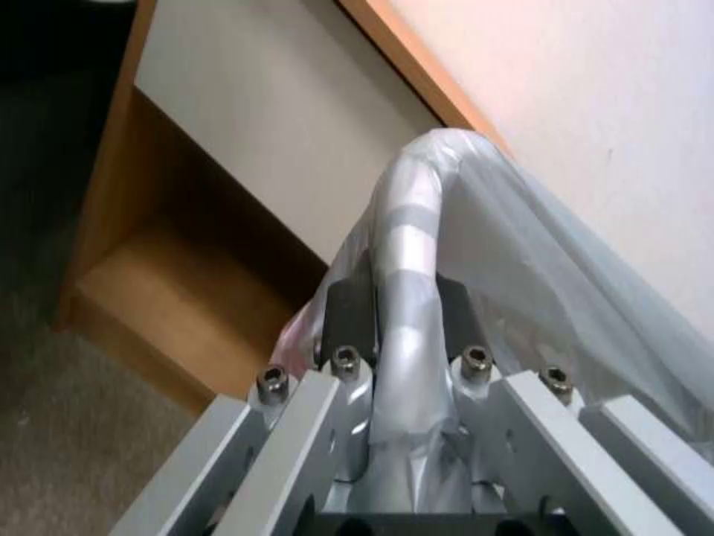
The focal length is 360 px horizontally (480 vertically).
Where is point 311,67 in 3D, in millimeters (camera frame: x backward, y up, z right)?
(-289, 119, -37)

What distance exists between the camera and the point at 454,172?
0.405 ft

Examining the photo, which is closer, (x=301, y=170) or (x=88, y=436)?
(x=301, y=170)

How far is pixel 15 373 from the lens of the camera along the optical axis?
38.8cm

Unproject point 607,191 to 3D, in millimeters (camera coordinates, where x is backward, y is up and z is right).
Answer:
(-634, 99, 438)

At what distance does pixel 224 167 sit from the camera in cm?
33.1

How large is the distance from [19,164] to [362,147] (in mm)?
460

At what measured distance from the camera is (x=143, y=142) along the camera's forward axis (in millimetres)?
387

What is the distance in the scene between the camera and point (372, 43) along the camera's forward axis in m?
0.274

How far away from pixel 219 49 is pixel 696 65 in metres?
0.687

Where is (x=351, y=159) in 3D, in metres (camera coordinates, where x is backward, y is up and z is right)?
(-0.313, 0.069, -0.006)

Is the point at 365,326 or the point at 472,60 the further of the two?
the point at 472,60

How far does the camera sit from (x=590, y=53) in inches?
22.09

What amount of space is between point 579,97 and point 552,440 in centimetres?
65.1

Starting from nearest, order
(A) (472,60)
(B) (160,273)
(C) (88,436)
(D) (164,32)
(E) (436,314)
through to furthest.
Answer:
(E) (436,314) < (D) (164,32) < (C) (88,436) < (B) (160,273) < (A) (472,60)

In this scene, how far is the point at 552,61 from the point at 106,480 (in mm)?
739

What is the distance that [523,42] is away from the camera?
566 millimetres

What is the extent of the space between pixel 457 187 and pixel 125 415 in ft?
1.533

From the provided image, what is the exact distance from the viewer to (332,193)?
327 mm

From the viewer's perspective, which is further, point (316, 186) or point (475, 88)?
point (475, 88)

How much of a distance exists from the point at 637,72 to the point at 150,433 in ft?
2.623

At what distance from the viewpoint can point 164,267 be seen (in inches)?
19.67

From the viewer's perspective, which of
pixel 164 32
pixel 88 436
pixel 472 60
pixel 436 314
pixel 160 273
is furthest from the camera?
pixel 472 60
